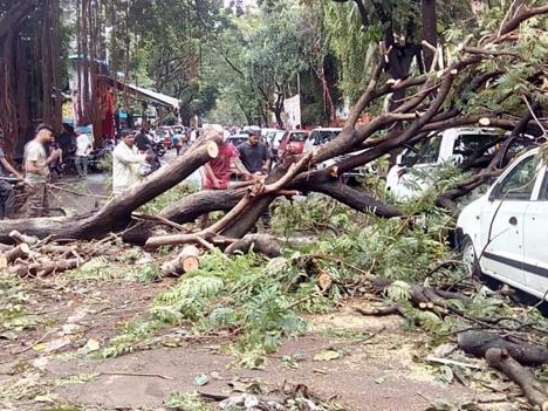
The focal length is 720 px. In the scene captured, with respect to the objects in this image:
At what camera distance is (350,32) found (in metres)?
18.3

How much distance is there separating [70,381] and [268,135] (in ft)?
81.8

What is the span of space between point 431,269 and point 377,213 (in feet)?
5.51

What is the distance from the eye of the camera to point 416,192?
8.88 metres

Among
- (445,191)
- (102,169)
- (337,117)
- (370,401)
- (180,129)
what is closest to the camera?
(370,401)

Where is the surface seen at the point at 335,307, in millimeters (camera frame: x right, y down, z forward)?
(549, 910, 6473)

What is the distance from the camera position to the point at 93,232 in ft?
30.0

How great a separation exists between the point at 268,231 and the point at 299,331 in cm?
419

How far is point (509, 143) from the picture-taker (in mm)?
8524

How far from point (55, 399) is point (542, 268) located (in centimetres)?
391

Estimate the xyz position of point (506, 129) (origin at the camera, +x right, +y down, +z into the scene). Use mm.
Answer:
(2801, -918, 8775)

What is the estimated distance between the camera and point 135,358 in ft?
16.9

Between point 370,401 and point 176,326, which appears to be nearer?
point 370,401

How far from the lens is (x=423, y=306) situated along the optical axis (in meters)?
5.91

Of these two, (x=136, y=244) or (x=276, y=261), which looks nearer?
(x=276, y=261)

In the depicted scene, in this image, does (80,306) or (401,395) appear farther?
(80,306)

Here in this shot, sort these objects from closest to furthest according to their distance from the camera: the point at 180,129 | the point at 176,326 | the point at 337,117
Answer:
the point at 176,326 < the point at 337,117 < the point at 180,129

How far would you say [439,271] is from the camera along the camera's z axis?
7221 mm

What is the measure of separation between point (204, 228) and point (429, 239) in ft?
9.63

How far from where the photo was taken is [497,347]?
4.92 metres

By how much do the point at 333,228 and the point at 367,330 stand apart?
3.40 metres

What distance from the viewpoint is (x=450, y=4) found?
51.7 ft

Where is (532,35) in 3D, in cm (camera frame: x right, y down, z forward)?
(269, -177, 760)
